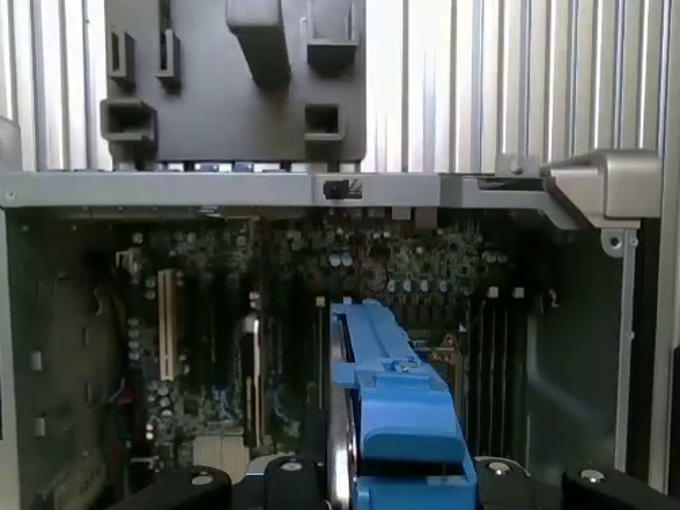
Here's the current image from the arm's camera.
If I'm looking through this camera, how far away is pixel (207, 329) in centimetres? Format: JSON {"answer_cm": 41.7}
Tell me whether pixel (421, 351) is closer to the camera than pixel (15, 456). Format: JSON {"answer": false}
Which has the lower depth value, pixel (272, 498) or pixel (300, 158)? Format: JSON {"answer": "pixel (272, 498)"}
